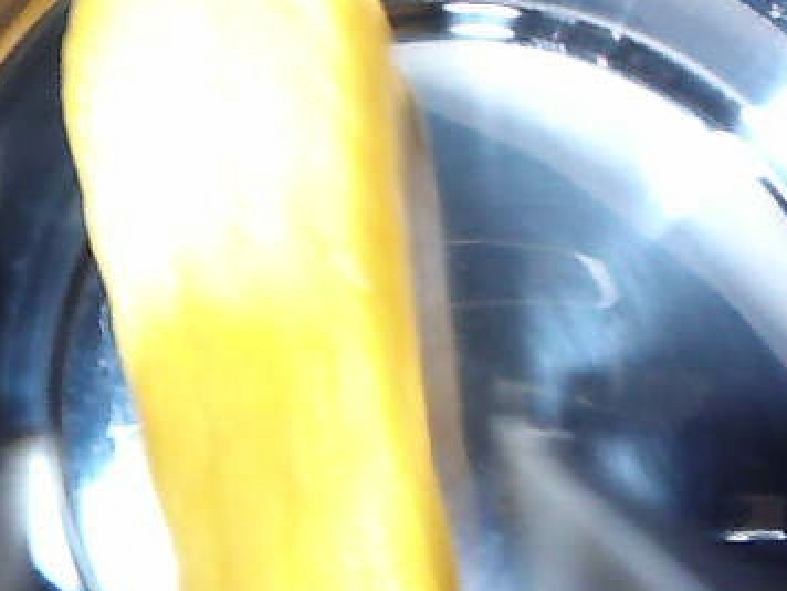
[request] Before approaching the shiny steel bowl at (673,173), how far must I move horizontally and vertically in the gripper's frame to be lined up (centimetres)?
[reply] To line the gripper up with the shiny steel bowl at (673,173) in its own frame, it should move 6.4 centimetres right and 2.5 centimetres up.
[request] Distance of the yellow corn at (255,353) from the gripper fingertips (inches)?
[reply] Measured from the fingertips, the yellow corn at (255,353) is 1.5 inches away.
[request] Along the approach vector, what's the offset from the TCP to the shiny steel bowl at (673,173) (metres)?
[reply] The gripper's remaining advance to be level with the shiny steel bowl at (673,173) is 0.045 metres.
